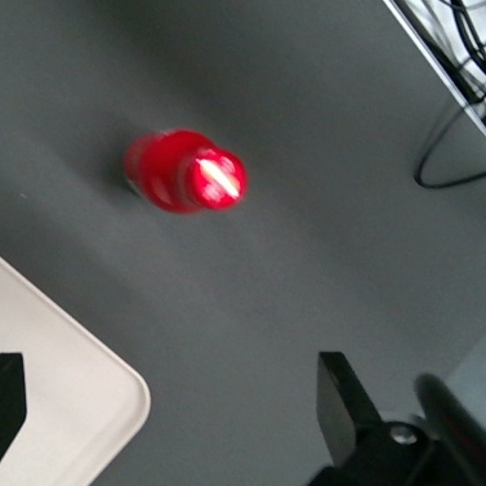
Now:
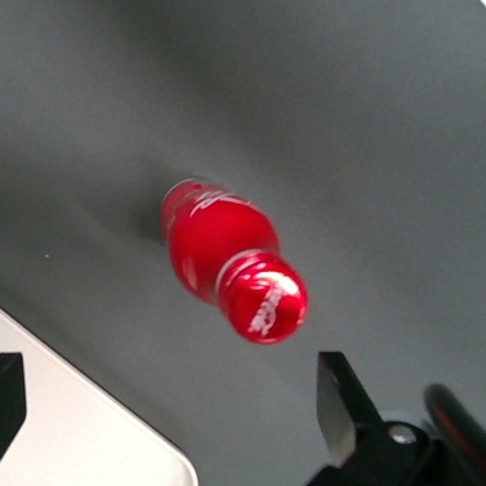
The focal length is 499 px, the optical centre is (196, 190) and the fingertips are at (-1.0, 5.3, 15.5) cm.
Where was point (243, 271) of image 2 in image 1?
[195, 158]
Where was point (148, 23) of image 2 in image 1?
[120, 3]
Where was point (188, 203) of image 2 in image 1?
[151, 140]
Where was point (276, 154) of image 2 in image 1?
[220, 116]
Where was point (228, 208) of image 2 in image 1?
[184, 134]
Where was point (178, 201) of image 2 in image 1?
[141, 144]
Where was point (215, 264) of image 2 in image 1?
[175, 161]
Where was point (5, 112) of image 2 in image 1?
out of view
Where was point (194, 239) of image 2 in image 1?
[157, 154]
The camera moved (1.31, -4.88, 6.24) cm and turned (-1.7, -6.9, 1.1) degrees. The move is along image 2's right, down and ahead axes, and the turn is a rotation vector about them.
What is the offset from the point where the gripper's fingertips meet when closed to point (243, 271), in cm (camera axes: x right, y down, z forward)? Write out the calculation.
Same point in image 1: (195, 158)
Lens distortion: small
Without the rotation = (195, 158) rotated by (1.7, 6.9, -1.1) degrees = (255, 142)
Disparity in y = 142 - 271 = -129 px
Pixels from centre = 142 - 190 = -48 px
Depth = (focal length * move down - pixels from centre * move ahead) / disparity = (499 * (-4.88) - (-48) * 6.24) / (-129) = (-2435.12 - (-299.52)) / (-129) = -2135.6 / (-129) = 16.6 cm
Right of the camera = (x - centre x) * depth / focal length = (243 - 196) * 16.6 / 499 = 1.6 cm
Down from the camera = (y - centre y) * depth / focal length = (271 - 190) * 16.6 / 499 = 2.7 cm
From the fingertips = (right, down, depth) - fingertips = (1.6, 2.7, 16.6) - (-1.0, 5.3, 15.5) = (2.6, -2.6, 1.1) cm
Would closing now pinch that exact spot? no
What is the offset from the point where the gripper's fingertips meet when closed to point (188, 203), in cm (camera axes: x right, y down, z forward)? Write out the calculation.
Same point in image 1: (151, 140)
Lens distortion: small
Without the rotation = (151, 140) rotated by (1.7, 6.9, -1.1) degrees = (210, 125)
Disparity in y = 125 - 203 = -78 px
Pixels from centre = 125 - 190 = -65 px
Depth = (focal length * move down - pixels from centre * move ahead) / disparity = (499 * (-4.88) - (-65) * 6.24) / (-78) = (-2435.12 - (-405.6)) / (-78) = -2029.52 / (-78) = 26.0 cm
Right of the camera = (x - centre x) * depth / focal length = (188 - 196) * 26.0 / 499 = -0.4 cm
Down from the camera = (y - centre y) * depth / focal length = (203 - 190) * 26.0 / 499 = 0.7 cm
From the fingertips = (right, down, depth) - fingertips = (-0.4, 0.7, 26.0) - (-1.0, 5.3, 15.5) = (0.6, -4.6, 10.5) cm
Would closing now pinch that exact spot? no
